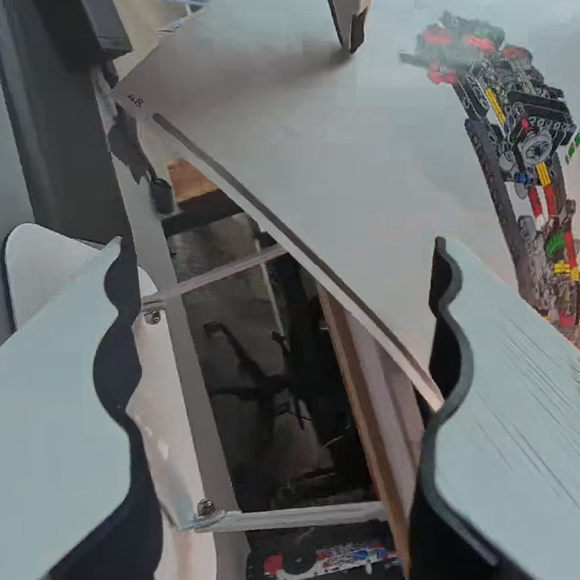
1. What is the distance between the camera and the surface at (370, 90)? Use a full sentence.
Looking through the camera, the surface at (370, 90) is about 17.9 cm away.
2. Next, the distance between the surface at (406, 442) and the surface at (360, 301). Use a full sentence.
The straight-line distance between the surface at (406, 442) and the surface at (360, 301) is 10.9 cm.
3. Between the surface at (218, 8) and the surface at (195, 283), how far is it? Use a full sentence.
In the real scene, the surface at (195, 283) and the surface at (218, 8) are separated by 19.5 cm, point to point.
4. Find the distance between the surface at (344, 553) and the surface at (370, 90). Use a full sentence.
Measured point to point, the surface at (344, 553) and the surface at (370, 90) are 35.6 cm apart.
